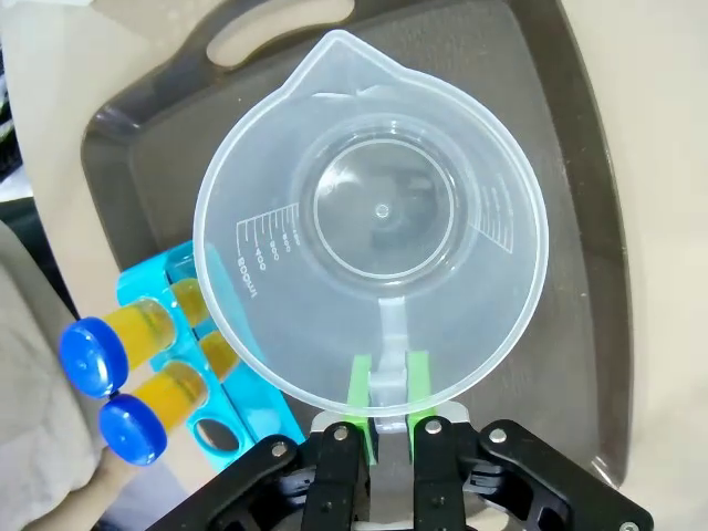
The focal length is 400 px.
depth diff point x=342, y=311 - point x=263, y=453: 3 inches
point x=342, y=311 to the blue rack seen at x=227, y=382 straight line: 4 inches
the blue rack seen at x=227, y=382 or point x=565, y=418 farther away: Point x=565, y=418
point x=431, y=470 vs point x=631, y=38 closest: Point x=431, y=470
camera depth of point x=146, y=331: 7 inches
